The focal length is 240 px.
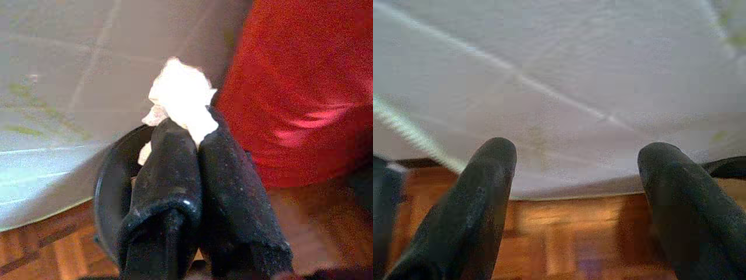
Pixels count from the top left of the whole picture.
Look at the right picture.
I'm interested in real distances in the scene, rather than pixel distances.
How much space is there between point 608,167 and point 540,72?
0.882 feet

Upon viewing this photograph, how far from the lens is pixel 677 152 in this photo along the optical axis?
4.61 inches

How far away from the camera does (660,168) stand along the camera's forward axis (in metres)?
0.09

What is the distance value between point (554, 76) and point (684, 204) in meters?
0.16

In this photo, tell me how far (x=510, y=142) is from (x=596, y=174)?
36.0 centimetres

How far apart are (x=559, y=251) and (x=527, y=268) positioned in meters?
0.10

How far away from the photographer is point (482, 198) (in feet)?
0.21

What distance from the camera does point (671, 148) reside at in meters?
0.13

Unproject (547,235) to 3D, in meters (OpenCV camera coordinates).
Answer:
(-0.052, 0.294, 0.705)

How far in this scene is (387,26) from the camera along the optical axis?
0.528 ft

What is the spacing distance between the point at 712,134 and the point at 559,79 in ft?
0.78

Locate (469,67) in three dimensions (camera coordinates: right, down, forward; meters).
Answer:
(-0.080, -0.058, 0.195)

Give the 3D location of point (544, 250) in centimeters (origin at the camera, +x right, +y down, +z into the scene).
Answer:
(-6.0, 33.4, 69.3)

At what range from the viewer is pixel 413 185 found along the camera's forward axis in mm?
798

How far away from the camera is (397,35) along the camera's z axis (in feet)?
0.55

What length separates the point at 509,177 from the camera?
87 millimetres

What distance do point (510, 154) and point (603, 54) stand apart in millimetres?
125

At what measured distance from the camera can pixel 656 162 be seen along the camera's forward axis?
0.324ft
